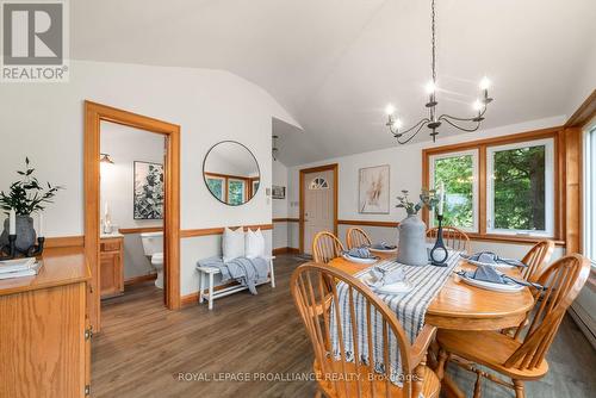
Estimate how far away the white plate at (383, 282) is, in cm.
109.0
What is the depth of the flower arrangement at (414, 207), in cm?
156.6
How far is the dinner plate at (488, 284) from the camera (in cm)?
114.2
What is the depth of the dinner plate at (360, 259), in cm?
164.5
